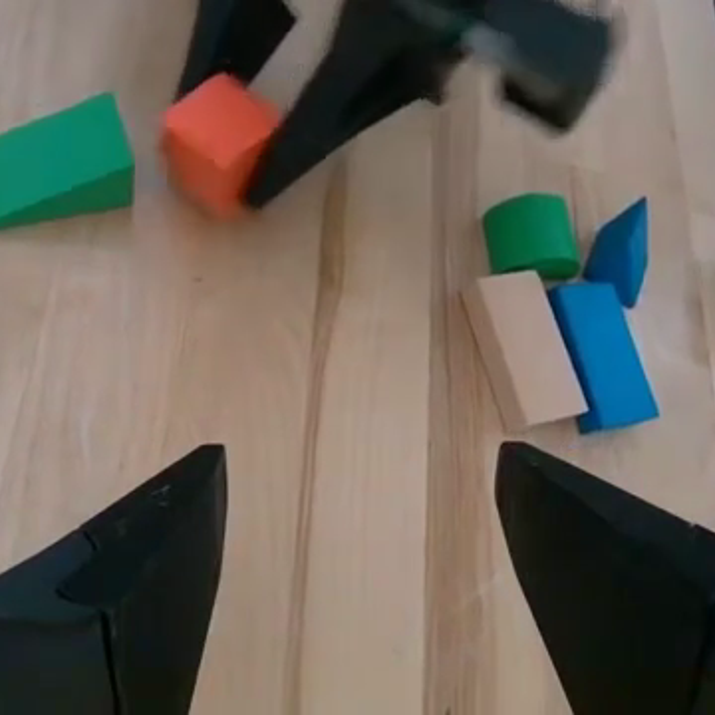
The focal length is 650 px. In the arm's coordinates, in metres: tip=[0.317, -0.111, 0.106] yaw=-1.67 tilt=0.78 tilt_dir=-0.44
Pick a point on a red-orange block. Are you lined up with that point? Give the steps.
Red-orange block: pixel (221, 122)
Spot straight below the gripper: (225, 543)
Offset right in the image ≈ -0.016 m
Offset up in the image ≈ 0.124 m
Image right, in the arm's axes = (cos(yaw), sin(yaw)) = (cos(-1.67), sin(-1.67)) = (-0.099, -0.995)
Image up, in the arm's axes = (-sin(yaw), cos(yaw)) = (0.995, -0.099)
Move = offset right × image right + offset up × image up = -0.016 × (-0.099, -0.995) + 0.124 × (0.995, -0.099) = (0.125, 0.004) m
New position = tip + move = (0.317, -0.111) + (0.125, 0.004) = (0.442, -0.107) m
Distance to move = √(0.125² + 0.004²) = 0.125 m
Lined up (within 0.02 m)? 0.125 ≥ 0.02, so no
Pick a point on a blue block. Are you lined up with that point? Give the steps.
Blue block: pixel (600, 348)
Spot straight below the gripper: (225, 543)
Offset right in the image ≈ 0.144 m
Offset up in the image ≈ 0.077 m
Image right, in the arm's axes = (cos(yaw), sin(yaw)) = (cos(-1.67), sin(-1.67)) = (-0.099, -0.995)
Image up, in the arm's axes = (-sin(yaw), cos(yaw)) = (0.995, -0.099)
Move = offset right × image right + offset up × image up = 0.144 × (-0.099, -0.995) + 0.077 × (0.995, -0.099) = (0.062, -0.151) m
New position = tip + move = (0.317, -0.111) + (0.062, -0.151) = (0.379, -0.262) m
Distance to move = √(0.062² + (-0.151)²) = 0.163 m
Lined up (within 0.02 m)? 0.163 ≥ 0.02, so no
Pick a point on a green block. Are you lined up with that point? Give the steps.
Green block: pixel (48, 171)
Spot straight below the gripper: (225, 543)
Offset right in the image ≈ -0.068 m
Offset up in the image ≈ 0.116 m
Image right, in the arm's axes = (cos(yaw), sin(yaw)) = (cos(-1.67), sin(-1.67)) = (-0.099, -0.995)
Image up, in the arm's axes = (-sin(yaw), cos(yaw)) = (0.995, -0.099)
Move = offset right × image right + offset up × image up = -0.068 × (-0.099, -0.995) + 0.116 × (0.995, -0.099) = (0.122, 0.056) m
New position = tip + move = (0.317, -0.111) + (0.122, 0.056) = (0.439, -0.055) m
Distance to move = √(0.122² + 0.056²) = 0.134 m
Lined up (within 0.02 m)? 0.134 ≥ 0.02, so no
